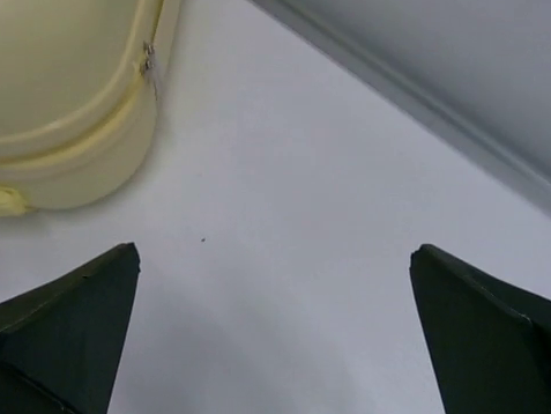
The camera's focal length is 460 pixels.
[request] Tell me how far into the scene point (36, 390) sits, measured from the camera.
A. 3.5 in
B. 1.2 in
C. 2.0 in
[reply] A
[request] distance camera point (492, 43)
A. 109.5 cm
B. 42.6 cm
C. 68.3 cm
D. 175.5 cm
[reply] B
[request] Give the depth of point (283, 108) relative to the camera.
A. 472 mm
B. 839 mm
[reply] A
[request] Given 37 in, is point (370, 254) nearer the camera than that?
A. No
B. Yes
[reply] B
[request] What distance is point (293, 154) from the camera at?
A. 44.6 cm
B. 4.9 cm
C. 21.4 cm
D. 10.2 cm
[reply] A
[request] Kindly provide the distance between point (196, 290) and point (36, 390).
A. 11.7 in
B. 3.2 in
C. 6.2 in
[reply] A
